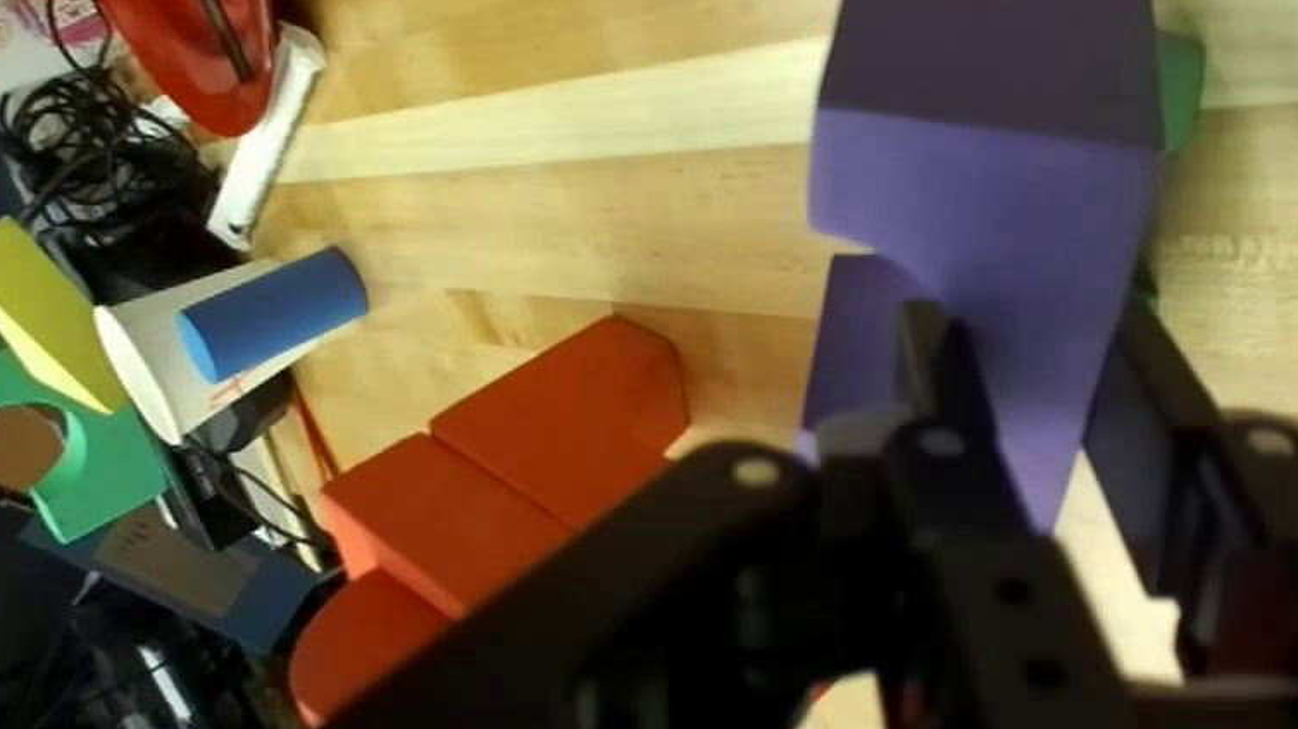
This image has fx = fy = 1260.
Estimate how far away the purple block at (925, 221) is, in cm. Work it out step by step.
True size: about 4.0 cm
Opposite edges: (811, 203), (1134, 256)
Apparent size = sqrt((1134 - 811)^2 + (256 - 203)^2) = 327 px
Depth = focal length * true size / apparent size = 1260 * 4.0 / 327 = 15.4 cm
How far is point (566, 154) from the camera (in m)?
0.41
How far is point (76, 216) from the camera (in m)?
0.72
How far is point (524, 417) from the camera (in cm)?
38.4
